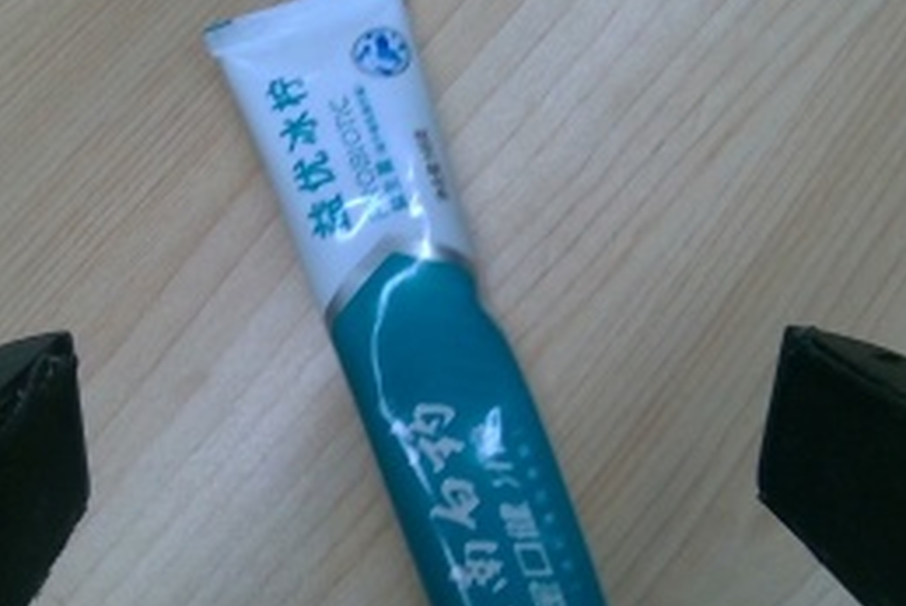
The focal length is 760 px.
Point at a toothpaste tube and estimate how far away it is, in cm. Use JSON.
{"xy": [320, 57], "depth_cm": 16.4}
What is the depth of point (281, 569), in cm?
16.8
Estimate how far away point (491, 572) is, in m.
0.138
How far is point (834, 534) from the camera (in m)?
0.086
